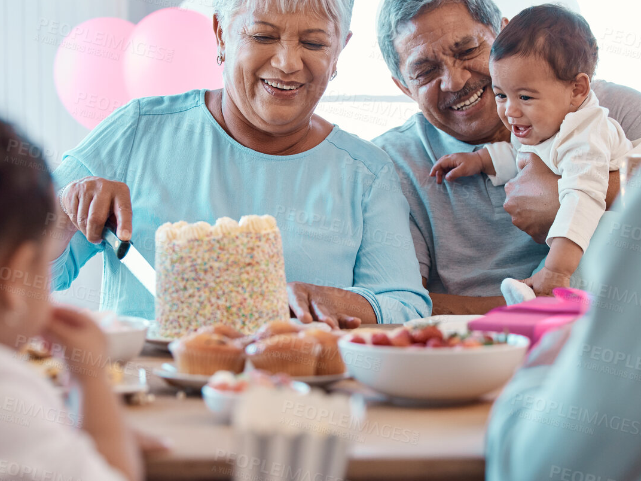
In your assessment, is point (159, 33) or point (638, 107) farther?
point (159, 33)

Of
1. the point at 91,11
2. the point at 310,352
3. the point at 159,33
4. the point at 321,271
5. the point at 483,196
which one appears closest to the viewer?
the point at 310,352

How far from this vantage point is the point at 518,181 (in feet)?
6.84

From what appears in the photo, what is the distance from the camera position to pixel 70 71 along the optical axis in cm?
311

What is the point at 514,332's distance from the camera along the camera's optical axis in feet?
3.55

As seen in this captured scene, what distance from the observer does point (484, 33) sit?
88.1 inches

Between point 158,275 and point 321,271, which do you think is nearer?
point 158,275

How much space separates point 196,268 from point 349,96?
282 cm

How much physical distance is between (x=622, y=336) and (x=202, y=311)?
742mm

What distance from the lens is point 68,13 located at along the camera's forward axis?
365 cm

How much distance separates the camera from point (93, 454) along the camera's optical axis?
2.22 feet

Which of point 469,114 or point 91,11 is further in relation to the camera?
point 91,11

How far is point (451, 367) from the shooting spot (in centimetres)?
87

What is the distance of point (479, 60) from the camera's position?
2.23m

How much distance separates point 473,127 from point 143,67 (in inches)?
52.3

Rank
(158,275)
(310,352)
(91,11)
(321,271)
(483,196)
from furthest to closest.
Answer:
(91,11)
(483,196)
(321,271)
(158,275)
(310,352)

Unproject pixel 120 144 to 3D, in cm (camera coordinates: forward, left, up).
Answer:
(191, 45, 22)

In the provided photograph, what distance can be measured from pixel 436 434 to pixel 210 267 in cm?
54

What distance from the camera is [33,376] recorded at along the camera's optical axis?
0.69m

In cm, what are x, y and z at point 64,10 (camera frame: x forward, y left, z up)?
(362, 110, 99)

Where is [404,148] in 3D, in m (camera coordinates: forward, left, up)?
(2.33, -0.23, 0.26)

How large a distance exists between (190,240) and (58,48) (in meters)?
2.48

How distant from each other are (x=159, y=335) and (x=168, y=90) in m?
1.89
